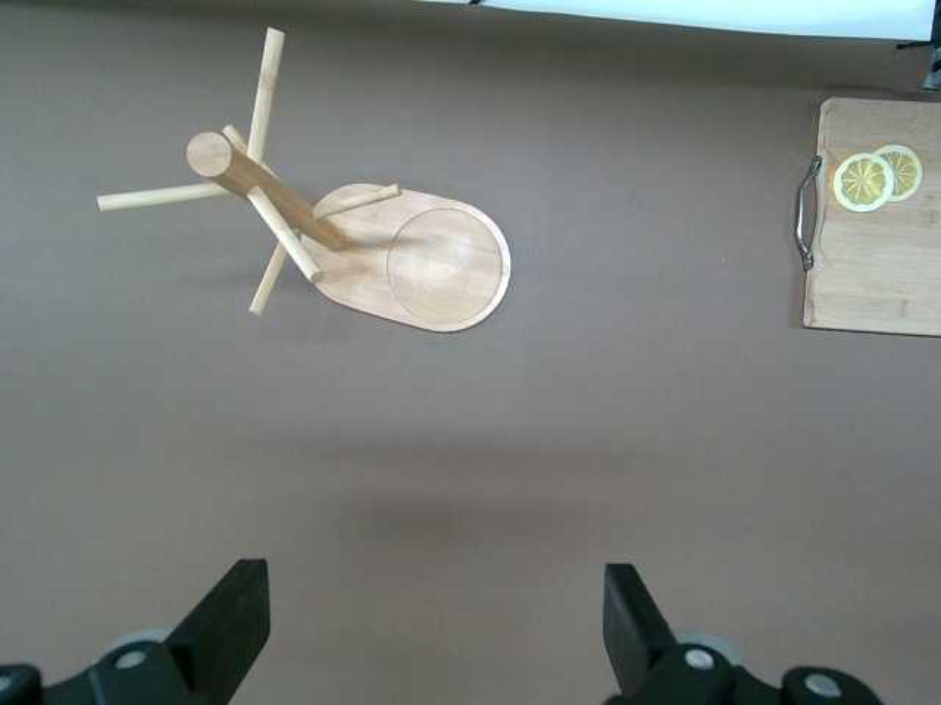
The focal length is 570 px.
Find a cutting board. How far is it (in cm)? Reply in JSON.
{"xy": [874, 279], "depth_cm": 58.6}
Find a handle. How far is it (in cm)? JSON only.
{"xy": [804, 250], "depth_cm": 59.3}
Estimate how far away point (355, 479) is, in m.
0.606
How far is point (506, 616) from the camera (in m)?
0.614
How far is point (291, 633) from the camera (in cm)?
61.2
